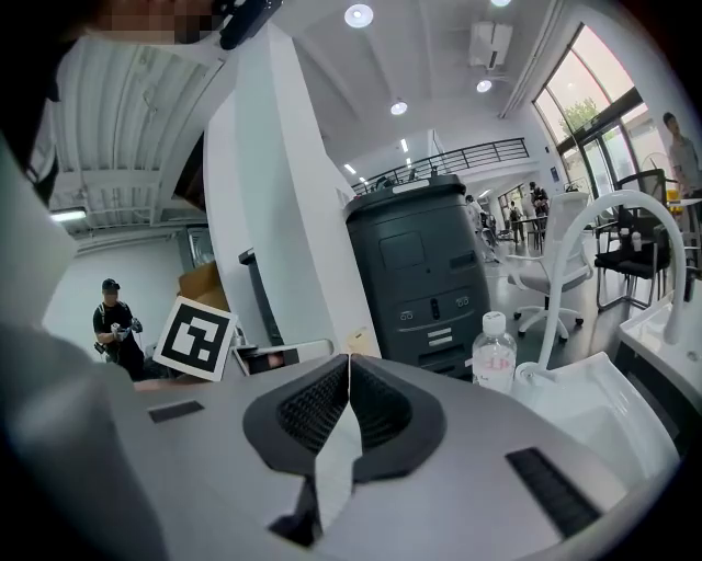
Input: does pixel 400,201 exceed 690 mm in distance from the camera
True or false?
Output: False
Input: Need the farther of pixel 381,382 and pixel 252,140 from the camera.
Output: Pixel 252,140
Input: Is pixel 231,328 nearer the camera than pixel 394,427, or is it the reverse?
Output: Pixel 394,427
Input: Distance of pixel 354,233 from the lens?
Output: 608 mm
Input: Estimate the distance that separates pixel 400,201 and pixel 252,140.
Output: 508 mm
